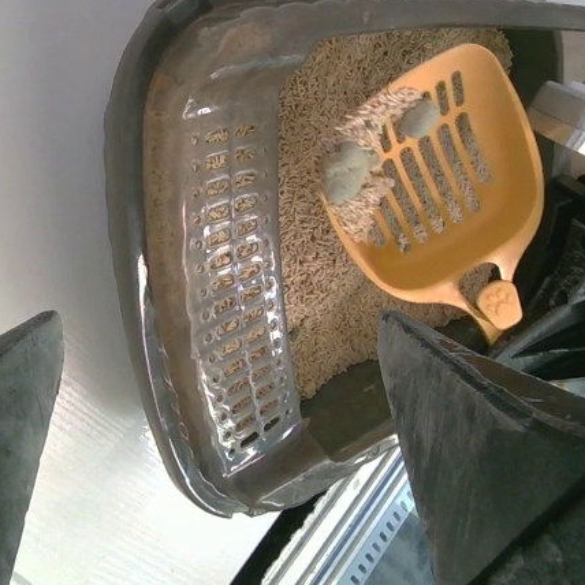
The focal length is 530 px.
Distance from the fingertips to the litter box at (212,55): 0.099 m.
